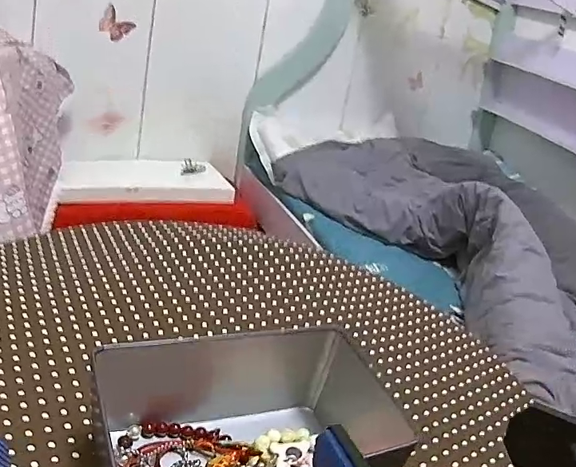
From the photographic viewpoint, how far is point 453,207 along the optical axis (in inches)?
48.12

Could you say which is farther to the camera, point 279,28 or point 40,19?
point 279,28

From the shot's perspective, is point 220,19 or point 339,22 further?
point 339,22

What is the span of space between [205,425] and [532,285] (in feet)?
2.792

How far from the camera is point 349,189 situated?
144.2cm

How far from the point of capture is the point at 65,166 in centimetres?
151.8

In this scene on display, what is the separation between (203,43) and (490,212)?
42.65 inches

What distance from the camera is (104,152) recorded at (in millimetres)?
1632

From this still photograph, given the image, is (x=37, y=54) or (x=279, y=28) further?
(x=279, y=28)

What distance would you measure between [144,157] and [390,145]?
862 millimetres

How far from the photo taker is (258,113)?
1750mm

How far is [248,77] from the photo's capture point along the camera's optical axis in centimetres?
172.7

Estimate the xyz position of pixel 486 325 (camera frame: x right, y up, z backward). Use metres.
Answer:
(0.396, -0.160, -0.900)

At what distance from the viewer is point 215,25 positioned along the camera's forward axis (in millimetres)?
1598

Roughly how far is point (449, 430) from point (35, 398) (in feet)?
0.922

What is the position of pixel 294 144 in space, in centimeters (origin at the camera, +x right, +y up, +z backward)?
(3.0, 30.4, -169.0)

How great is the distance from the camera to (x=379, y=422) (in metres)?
0.241
